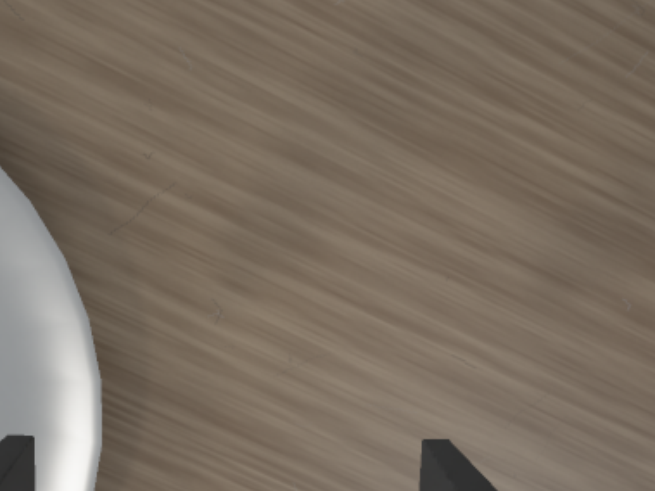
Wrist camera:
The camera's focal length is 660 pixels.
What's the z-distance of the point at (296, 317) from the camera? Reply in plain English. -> Somewhere near 18.7 cm.
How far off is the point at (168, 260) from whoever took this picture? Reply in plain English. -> About 17.9 cm.
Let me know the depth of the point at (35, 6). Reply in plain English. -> Around 16.7 cm.
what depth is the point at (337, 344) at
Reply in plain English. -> 18.9 cm from the camera.
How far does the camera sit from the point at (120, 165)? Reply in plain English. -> About 17.4 cm.
